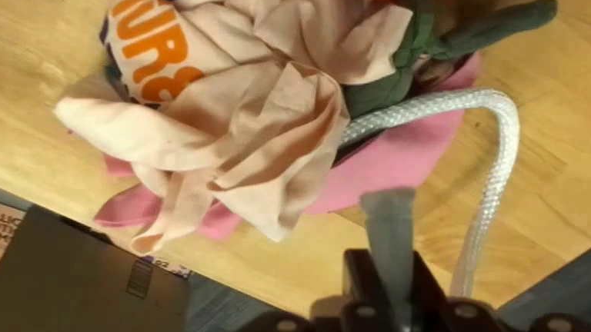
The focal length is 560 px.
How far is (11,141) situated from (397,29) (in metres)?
0.346

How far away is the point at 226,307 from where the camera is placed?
1870 millimetres

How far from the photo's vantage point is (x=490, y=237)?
0.527 metres

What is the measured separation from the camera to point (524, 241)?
1.735ft

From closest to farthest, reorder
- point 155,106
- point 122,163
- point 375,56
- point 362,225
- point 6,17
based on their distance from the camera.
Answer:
point 375,56, point 155,106, point 122,163, point 6,17, point 362,225

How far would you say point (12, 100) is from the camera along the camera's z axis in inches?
17.64

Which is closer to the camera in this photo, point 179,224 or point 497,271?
point 179,224

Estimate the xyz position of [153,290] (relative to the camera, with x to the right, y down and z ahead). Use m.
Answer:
(-0.263, 0.231, 1.022)

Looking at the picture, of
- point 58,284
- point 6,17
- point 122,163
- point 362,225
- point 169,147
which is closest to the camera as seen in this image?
point 169,147

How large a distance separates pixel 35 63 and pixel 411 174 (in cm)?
28.9

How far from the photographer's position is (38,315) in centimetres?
85.5

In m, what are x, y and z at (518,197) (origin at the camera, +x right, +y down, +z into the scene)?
(0.194, 0.028, 0.497)

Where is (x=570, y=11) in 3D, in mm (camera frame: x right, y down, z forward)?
(186, -104, 396)

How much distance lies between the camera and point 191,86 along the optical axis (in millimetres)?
341

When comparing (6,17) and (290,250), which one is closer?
(6,17)

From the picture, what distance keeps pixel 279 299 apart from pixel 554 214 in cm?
28.2

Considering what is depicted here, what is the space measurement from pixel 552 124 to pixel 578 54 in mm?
60

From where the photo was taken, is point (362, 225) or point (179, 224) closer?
point (179, 224)

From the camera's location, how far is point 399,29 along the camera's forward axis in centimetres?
29.0

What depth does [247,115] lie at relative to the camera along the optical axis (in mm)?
312

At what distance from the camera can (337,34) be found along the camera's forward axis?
0.339 m

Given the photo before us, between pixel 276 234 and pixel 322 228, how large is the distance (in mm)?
220

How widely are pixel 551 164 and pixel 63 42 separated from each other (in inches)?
15.55
